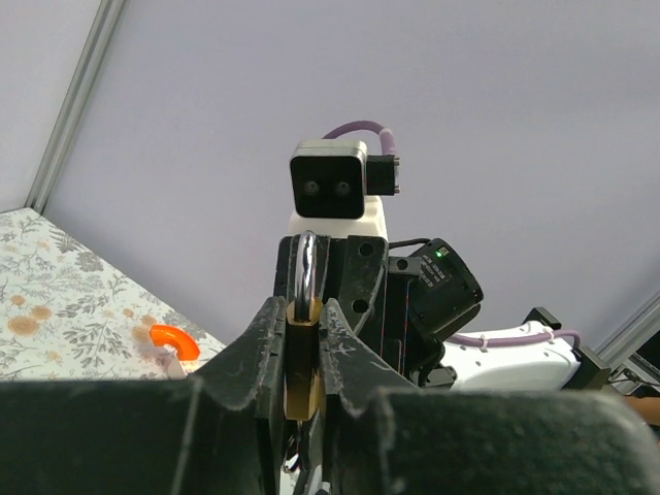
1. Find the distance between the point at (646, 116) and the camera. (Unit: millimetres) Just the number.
676
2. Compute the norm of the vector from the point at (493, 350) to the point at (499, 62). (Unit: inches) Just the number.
18.8
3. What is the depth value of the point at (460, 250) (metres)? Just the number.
0.772
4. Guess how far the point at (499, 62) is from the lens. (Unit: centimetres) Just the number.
69.0
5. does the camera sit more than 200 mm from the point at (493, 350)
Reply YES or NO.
YES
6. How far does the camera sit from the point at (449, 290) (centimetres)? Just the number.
30.5
